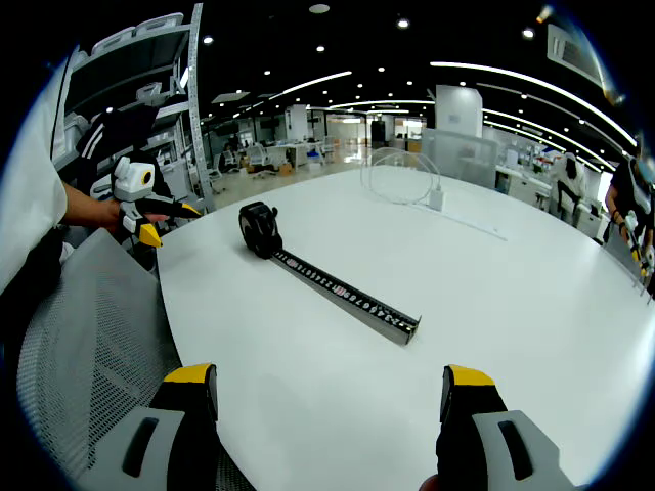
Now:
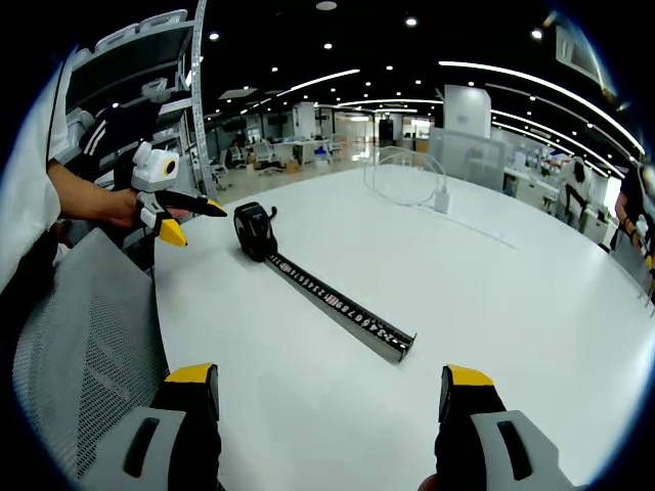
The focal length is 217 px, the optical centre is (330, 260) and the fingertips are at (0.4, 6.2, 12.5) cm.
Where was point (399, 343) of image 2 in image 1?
[406, 326]
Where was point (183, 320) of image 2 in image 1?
[190, 318]
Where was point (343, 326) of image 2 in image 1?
[351, 314]
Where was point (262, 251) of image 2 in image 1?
[268, 248]
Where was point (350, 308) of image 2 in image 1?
[357, 297]
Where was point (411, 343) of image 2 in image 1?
[417, 325]
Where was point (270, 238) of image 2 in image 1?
[275, 236]
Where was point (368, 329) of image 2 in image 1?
[376, 315]
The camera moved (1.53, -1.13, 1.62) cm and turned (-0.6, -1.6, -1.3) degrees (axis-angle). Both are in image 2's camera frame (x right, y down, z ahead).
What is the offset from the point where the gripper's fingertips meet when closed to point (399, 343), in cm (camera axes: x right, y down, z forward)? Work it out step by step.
Match in image 1: (406, 326)
Lens distortion: too large to triangulate
Depth by eye ≈ 18.4 cm
Right of the camera ≈ 6.4 cm
Down from the camera ≈ 7.7 cm
Offset = (right, down, depth) - fingertips = (6.4, 7.7, 18.4) - (0.4, 6.2, 12.5) = (6.0, 1.5, 5.9) cm
Is that point where the fingertips would close? no
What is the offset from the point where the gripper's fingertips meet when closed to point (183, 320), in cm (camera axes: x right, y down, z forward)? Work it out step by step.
Match in image 1: (190, 318)
Lens distortion: too large to triangulate
Depth by eye ≈ 23.1 cm
Right of the camera ≈ -19.3 cm
Down from the camera ≈ 7.9 cm
Offset = (right, down, depth) - fingertips = (-19.3, 7.9, 23.1) - (0.4, 6.2, 12.5) = (-19.7, 1.7, 10.6) cm
Is that point where the fingertips would close? no
